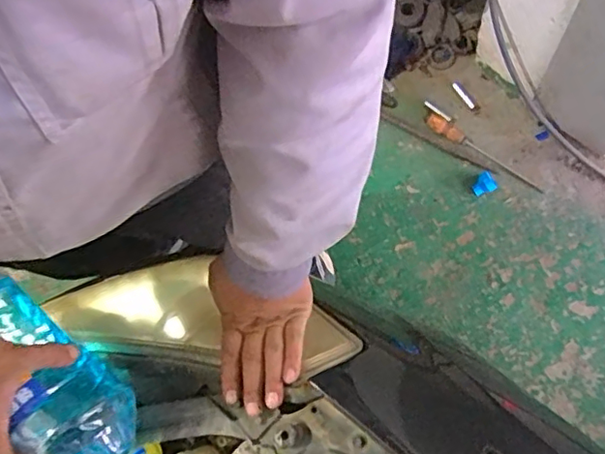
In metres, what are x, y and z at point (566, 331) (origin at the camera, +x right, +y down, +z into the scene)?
(0.616, 0.245, 1.177)

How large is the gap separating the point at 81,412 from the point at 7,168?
0.988ft

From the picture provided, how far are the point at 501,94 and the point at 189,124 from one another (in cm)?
109.2

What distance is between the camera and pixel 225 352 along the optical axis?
1.894 ft

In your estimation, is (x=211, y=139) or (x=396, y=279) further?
(x=396, y=279)

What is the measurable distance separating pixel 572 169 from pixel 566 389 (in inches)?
20.78

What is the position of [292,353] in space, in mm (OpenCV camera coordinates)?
(-8, 128, 557)

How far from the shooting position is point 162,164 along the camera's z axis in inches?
17.29

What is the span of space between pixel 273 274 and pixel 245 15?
252 millimetres

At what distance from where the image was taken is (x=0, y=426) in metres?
0.515

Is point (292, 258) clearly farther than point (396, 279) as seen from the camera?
No

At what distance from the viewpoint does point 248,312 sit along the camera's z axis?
1.821 ft

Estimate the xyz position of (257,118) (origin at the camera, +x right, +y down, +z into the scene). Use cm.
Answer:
(-2.6, -6.9, 36.4)

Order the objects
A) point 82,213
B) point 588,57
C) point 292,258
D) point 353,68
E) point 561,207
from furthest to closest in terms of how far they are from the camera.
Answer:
point 561,207 → point 588,57 → point 292,258 → point 82,213 → point 353,68

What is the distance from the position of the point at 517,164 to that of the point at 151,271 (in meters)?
0.903

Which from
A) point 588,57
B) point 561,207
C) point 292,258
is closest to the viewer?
point 292,258

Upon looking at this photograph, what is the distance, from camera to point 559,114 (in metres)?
1.195

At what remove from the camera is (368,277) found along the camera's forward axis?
1.307m

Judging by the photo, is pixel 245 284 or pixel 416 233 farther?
pixel 416 233

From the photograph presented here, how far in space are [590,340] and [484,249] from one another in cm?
32.8

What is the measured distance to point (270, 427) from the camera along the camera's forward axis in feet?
1.853

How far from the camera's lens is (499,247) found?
125.9 cm

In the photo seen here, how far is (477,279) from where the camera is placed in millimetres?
1257
